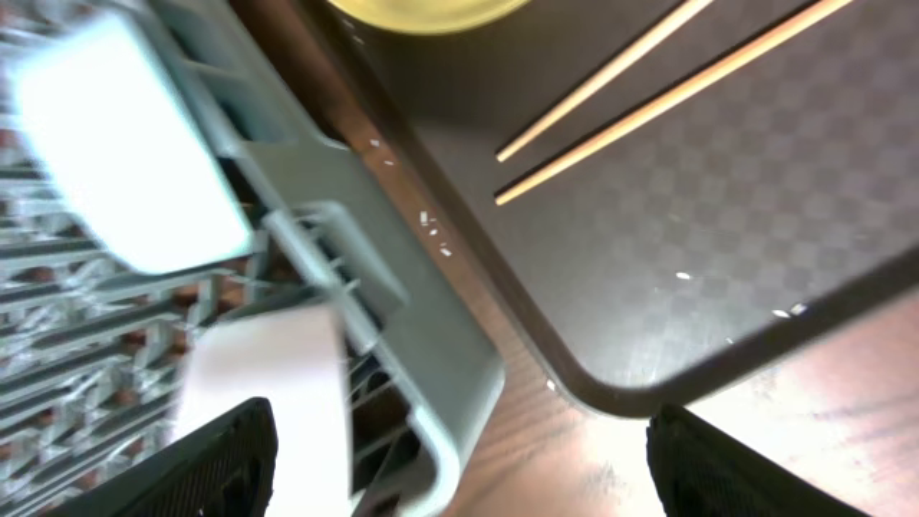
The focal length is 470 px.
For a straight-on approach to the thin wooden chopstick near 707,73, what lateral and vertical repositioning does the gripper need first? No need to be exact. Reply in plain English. Just 12 centimeters to the right and 5 centimeters up.
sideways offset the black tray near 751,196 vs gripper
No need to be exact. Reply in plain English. About 14 centimeters to the right.
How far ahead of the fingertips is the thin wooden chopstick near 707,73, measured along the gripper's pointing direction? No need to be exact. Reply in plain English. The thin wooden chopstick near 707,73: 17 centimeters.
